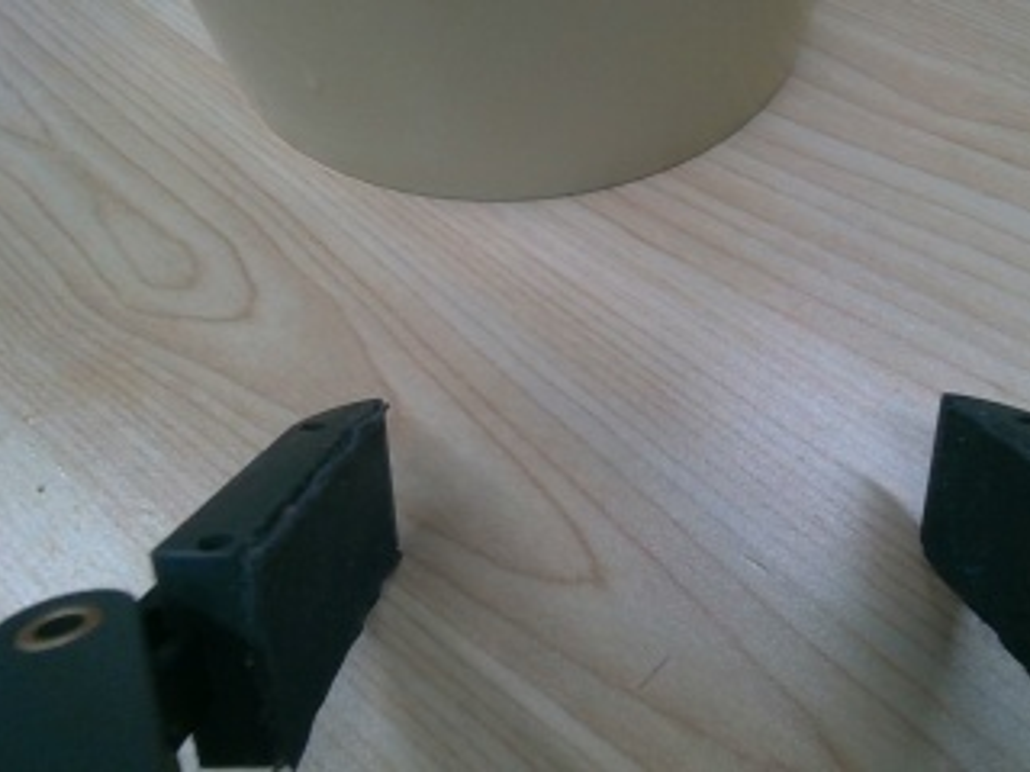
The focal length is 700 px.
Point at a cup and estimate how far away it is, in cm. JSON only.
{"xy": [490, 101], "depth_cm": 11.3}
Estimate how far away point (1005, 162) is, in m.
0.138
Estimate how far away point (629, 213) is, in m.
0.133
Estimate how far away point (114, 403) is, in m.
0.113
